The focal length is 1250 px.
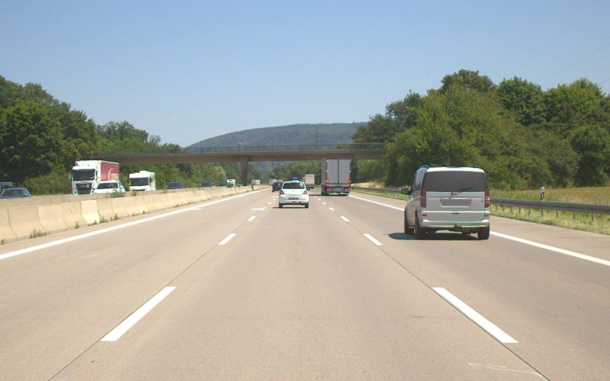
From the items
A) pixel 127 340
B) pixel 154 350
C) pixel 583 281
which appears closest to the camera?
pixel 154 350

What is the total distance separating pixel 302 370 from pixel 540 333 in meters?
3.42

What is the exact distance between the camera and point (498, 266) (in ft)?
73.6

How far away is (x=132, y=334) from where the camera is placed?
40.7ft

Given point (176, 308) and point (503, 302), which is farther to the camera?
point (503, 302)

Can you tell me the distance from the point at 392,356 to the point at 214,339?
200cm

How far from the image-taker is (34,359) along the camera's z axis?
10.6 m

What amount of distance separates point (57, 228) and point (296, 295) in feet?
62.7

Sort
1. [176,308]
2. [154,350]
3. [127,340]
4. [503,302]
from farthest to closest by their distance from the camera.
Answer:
[503,302] → [176,308] → [127,340] → [154,350]

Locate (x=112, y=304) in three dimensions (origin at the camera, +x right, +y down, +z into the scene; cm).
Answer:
(-237, 140, 1538)

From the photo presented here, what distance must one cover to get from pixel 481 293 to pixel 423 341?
210 inches

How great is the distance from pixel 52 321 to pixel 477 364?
5153mm

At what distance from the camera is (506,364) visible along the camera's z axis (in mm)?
10437

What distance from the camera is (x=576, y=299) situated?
16271 mm

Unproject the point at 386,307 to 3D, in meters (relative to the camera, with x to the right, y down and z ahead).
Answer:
(0.98, 1.41, 15.15)

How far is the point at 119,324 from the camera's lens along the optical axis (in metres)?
13.2

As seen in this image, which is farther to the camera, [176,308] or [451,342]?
[176,308]

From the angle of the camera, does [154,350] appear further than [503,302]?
No

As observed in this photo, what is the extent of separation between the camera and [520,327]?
13103 millimetres

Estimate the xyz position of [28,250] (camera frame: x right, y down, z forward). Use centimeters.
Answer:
(-595, 128, 2692)

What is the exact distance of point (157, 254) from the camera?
84.6 feet

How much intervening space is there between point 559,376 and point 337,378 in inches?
69.8

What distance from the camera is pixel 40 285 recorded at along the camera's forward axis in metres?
18.0
